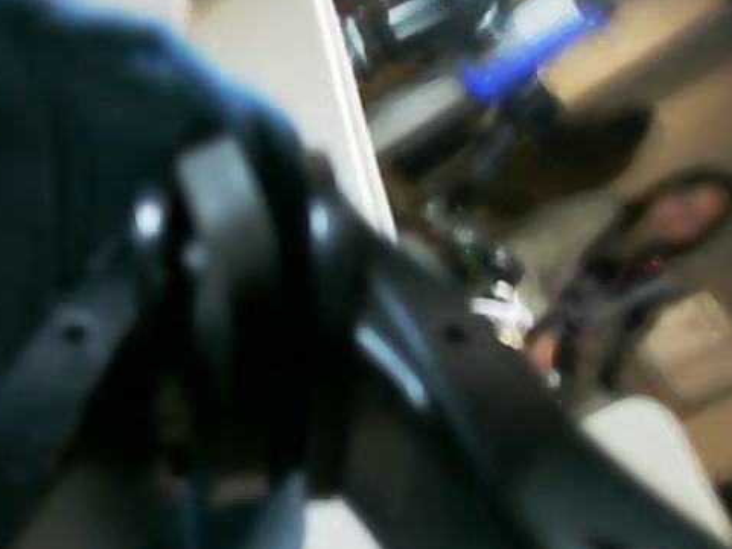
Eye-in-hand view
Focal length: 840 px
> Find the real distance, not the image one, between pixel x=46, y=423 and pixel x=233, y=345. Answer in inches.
about 1.2 inches
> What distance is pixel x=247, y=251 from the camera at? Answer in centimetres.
about 9.8 centimetres
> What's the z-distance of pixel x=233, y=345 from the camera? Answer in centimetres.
about 9.8 centimetres
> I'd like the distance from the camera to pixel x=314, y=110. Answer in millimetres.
about 578 millimetres
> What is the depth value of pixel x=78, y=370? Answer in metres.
about 0.078 metres
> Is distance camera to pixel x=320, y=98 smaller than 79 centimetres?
yep
